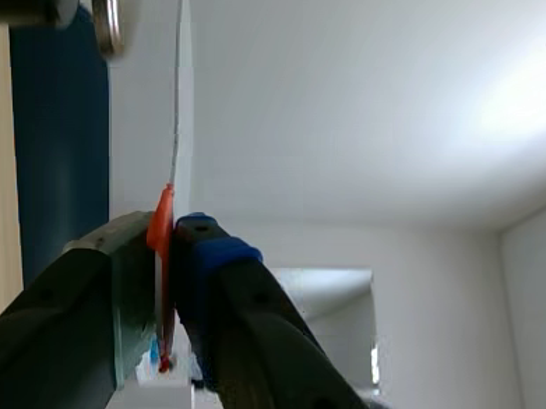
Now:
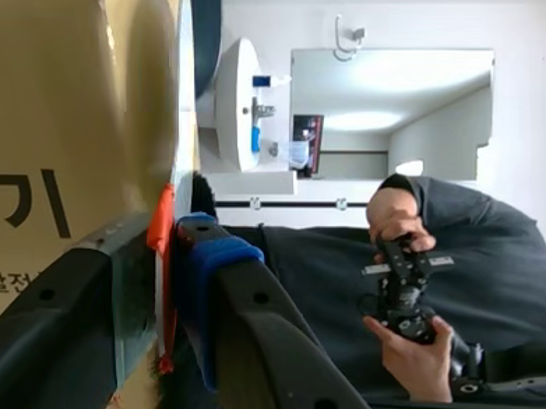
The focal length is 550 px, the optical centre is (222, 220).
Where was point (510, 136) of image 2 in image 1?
[394, 347]
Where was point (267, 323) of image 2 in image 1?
on the gripper
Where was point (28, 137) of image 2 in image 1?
out of view
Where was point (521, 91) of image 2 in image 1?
[399, 305]
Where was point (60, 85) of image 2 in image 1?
out of view
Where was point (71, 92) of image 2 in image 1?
out of view
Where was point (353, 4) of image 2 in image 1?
[248, 225]
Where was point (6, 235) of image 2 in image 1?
out of view
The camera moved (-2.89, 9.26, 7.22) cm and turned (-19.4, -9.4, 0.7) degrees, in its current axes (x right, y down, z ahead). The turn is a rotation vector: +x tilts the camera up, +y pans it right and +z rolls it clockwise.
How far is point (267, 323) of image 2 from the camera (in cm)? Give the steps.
Match in image 1: it moves with the camera, so can't triangulate
Depth ~ 8.2 cm
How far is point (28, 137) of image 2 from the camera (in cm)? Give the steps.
Match in image 1: out of view, so can't triangulate
Depth ~ 11.8 cm
